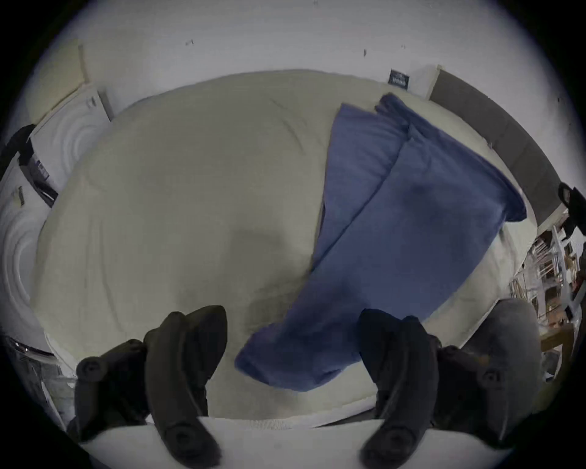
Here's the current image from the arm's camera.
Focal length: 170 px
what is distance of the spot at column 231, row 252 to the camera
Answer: 5.8 in
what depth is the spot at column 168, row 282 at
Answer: 5.1 in
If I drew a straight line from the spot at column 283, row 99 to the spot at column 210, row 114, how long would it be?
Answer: 6.5 in
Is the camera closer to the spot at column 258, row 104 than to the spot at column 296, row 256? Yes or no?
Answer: no
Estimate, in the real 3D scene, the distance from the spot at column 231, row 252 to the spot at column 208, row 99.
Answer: 18.4 in
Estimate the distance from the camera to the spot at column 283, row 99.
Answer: 12.5 in
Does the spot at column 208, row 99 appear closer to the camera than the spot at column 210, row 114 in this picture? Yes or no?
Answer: no
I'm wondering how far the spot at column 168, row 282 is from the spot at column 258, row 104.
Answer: 14.3 in
